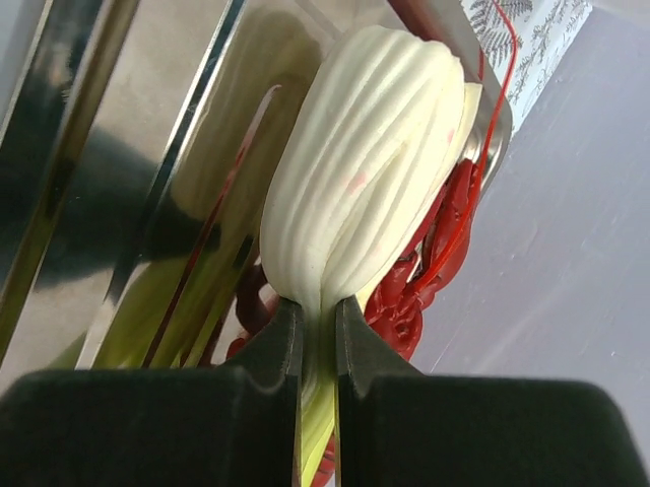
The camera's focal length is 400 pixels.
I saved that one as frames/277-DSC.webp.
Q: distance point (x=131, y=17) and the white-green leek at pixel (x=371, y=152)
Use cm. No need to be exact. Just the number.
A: 7
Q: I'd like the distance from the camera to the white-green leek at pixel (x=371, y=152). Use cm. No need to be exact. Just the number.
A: 10
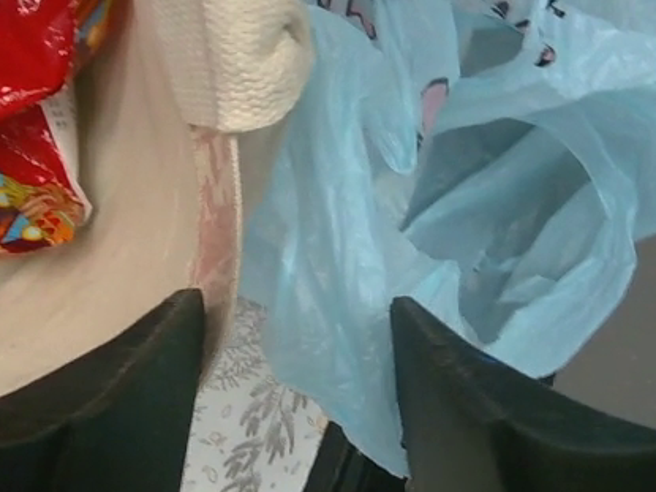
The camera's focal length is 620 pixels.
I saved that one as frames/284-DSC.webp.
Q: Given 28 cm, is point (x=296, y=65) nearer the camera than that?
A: yep
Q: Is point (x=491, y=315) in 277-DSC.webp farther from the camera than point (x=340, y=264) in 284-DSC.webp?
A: yep
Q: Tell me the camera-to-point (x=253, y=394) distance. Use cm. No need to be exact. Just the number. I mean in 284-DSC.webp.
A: 37
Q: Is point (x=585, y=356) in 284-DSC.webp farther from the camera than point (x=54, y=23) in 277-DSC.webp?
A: yep
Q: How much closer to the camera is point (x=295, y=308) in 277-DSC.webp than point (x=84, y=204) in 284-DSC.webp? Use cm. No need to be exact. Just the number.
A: 12
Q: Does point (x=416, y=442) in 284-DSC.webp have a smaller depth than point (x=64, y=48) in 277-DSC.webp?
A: nope
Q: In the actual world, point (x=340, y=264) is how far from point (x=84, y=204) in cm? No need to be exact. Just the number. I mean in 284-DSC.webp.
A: 13
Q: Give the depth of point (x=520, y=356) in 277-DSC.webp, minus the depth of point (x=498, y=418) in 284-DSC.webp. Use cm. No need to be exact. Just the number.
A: 21
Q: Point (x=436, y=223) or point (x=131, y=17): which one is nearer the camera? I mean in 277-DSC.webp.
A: point (x=131, y=17)
